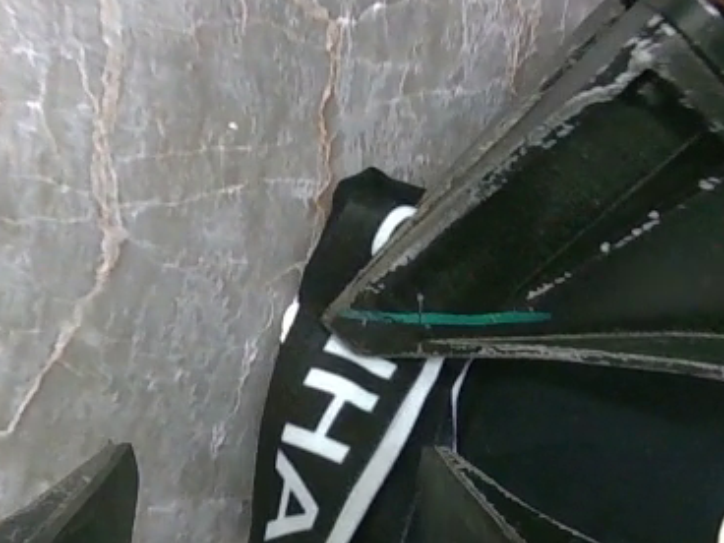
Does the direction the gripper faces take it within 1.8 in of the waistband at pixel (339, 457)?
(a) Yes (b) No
(a) Yes

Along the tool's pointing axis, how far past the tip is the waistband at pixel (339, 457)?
1.0 cm

